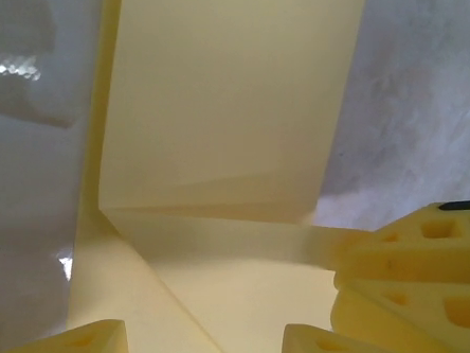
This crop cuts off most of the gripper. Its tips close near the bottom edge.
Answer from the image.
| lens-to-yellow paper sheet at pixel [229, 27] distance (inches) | 4.2 |
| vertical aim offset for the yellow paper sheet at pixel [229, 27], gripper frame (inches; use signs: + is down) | -2.5 |
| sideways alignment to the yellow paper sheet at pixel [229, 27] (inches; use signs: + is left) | -0.2 |
